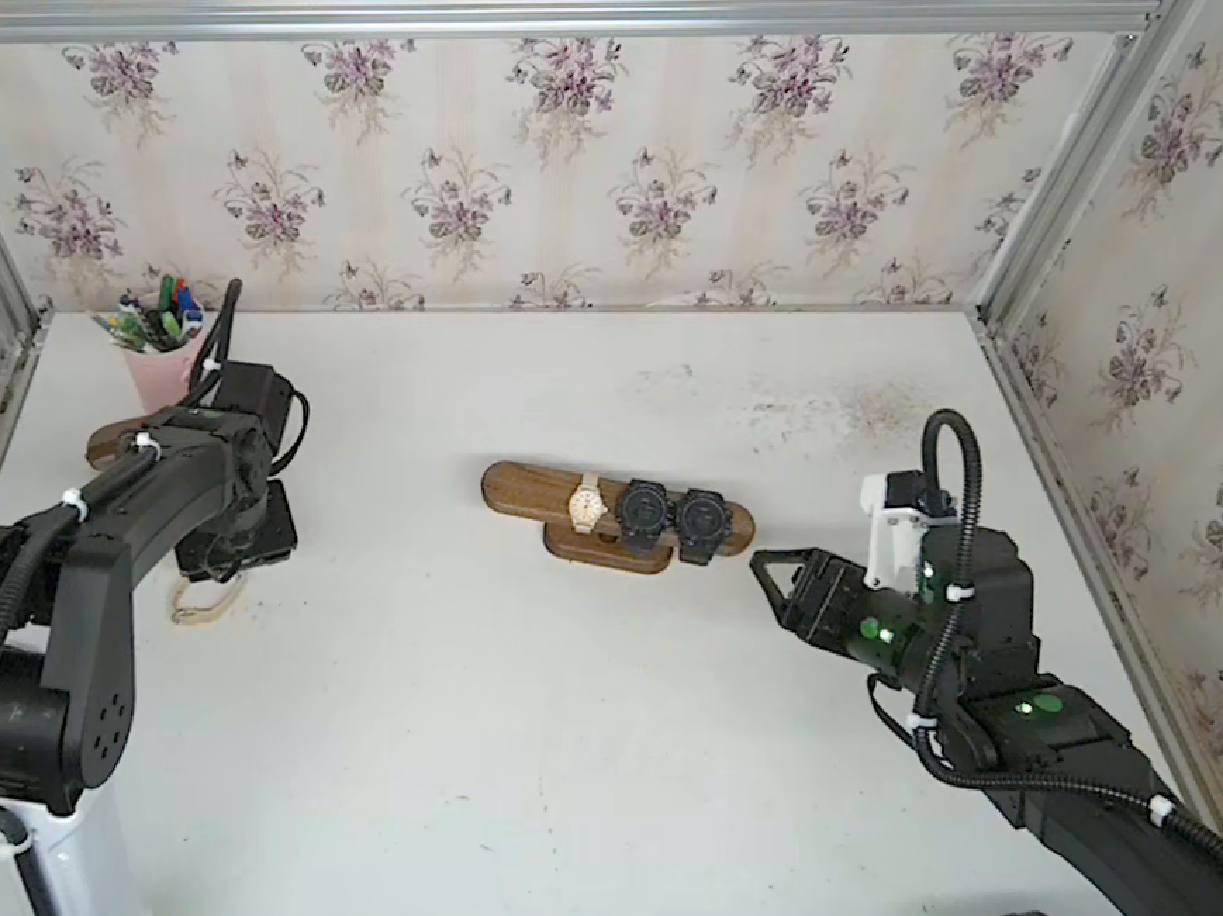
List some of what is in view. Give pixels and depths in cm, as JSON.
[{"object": "pens in cup", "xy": [163, 325], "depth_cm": 103.4}]
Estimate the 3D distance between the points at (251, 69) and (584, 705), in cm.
69.2
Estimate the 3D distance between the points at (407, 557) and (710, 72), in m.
0.574
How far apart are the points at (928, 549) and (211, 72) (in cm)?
79.6
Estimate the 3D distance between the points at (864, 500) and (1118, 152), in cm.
57.4
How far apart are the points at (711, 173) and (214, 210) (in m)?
0.551
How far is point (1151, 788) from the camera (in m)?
0.545
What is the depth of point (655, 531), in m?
0.926
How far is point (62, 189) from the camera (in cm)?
112.1
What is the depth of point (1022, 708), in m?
0.611
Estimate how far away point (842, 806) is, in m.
0.861
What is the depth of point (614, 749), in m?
0.900
